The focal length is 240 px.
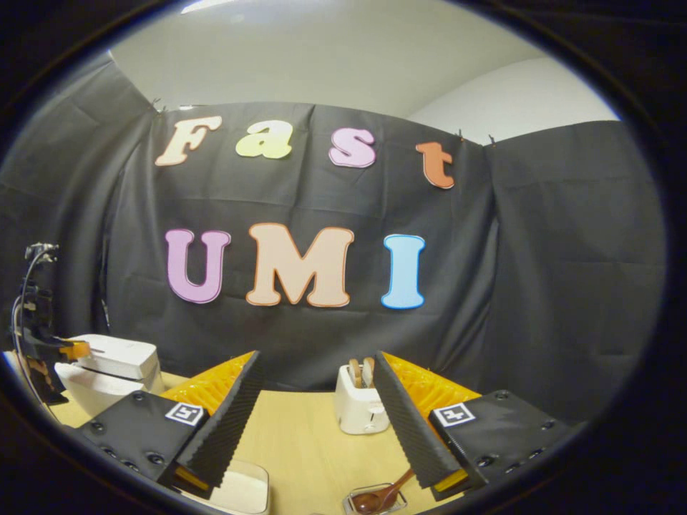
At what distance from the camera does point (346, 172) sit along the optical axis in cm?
86.8

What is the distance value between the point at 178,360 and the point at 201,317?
0.268 m

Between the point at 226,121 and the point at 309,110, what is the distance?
1.312ft

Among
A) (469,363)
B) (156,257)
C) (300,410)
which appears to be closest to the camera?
(300,410)

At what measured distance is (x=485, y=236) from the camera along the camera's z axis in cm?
92.5

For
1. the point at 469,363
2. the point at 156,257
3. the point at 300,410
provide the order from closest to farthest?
1. the point at 300,410
2. the point at 156,257
3. the point at 469,363

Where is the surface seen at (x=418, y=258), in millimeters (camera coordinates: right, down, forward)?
(300, 4, 879)

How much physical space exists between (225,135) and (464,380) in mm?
1676

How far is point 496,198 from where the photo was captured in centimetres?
94.1

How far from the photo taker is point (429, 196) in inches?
36.15

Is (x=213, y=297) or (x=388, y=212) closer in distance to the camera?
(x=213, y=297)

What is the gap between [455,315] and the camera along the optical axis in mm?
871

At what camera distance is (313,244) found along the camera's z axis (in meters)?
0.815

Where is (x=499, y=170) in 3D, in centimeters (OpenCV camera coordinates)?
(82.1, -51.2, 90.9)

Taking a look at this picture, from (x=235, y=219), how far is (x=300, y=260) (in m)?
0.299

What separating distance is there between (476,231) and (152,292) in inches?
55.81

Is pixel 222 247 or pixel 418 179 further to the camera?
pixel 418 179

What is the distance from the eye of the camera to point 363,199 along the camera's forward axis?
2.832 feet

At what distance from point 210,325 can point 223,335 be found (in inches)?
2.68

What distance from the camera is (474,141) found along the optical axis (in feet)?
3.878

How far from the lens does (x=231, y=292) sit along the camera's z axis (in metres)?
0.752

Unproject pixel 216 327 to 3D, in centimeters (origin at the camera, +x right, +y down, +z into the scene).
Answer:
(-47.2, 29.9, 73.1)

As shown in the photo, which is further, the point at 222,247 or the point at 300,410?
the point at 222,247
